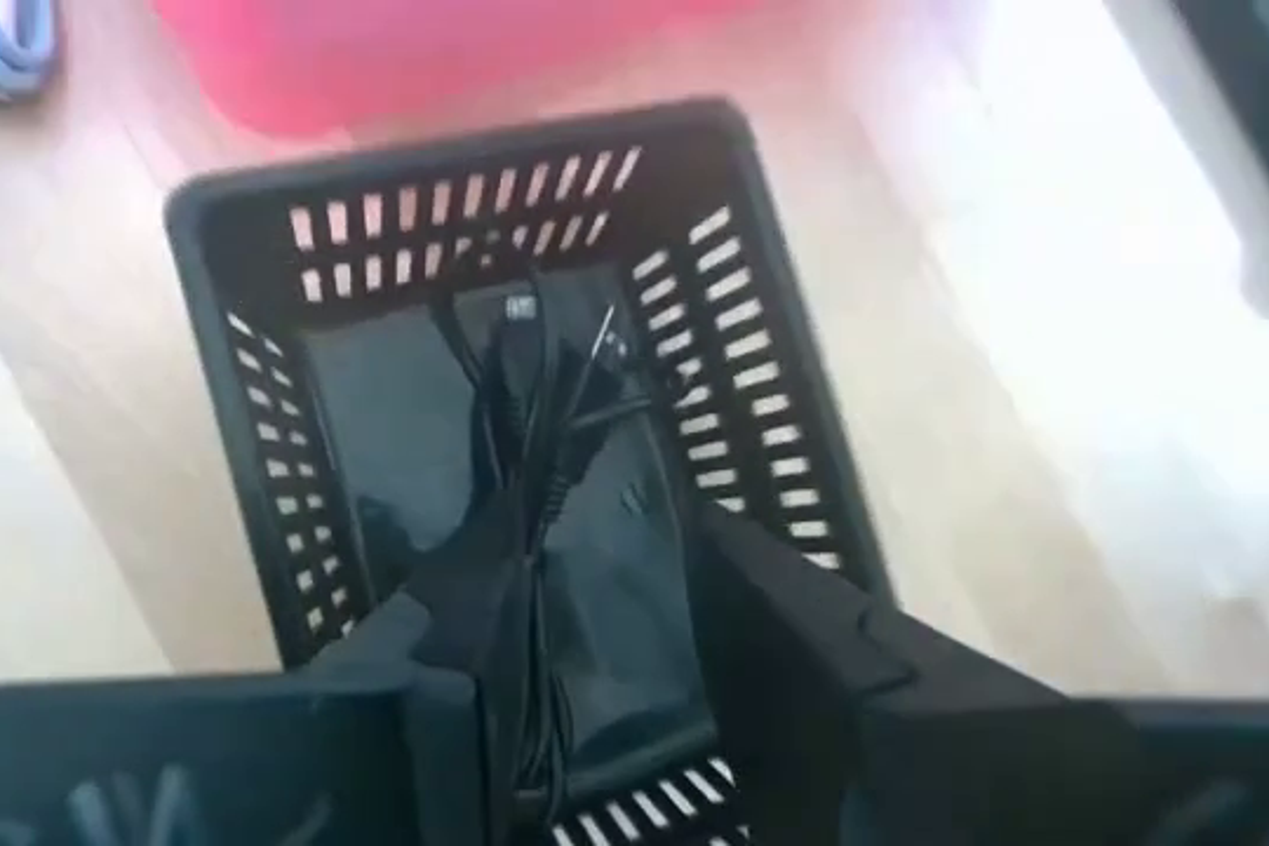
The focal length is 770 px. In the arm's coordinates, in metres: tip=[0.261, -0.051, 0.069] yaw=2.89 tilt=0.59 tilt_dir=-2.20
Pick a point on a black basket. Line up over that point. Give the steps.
Black basket: pixel (518, 447)
Going straight down, the gripper lands at: (503, 556)
Gap right in the image ≈ 0.002 m
Gap up in the image ≈ 0.025 m
Image right, in the arm's axes = (cos(yaw), sin(yaw)) = (cos(2.89), sin(2.89)) = (-0.969, 0.249)
Image up, in the arm's axes = (-sin(yaw), cos(yaw)) = (-0.249, -0.969)
Move = gap right * image right + gap up * image up = 0.002 * (-0.969, 0.249) + 0.025 * (-0.249, -0.969) = (-0.008, -0.024) m
New position = tip + move = (0.261, -0.051) + (-0.008, -0.024) = (0.253, -0.075) m
Distance to move = sqrt((-0.008)^2 + (-0.024)^2) = 0.025 m
Already lined up (within 0.02 m)? 0.025 >= 0.02, so no
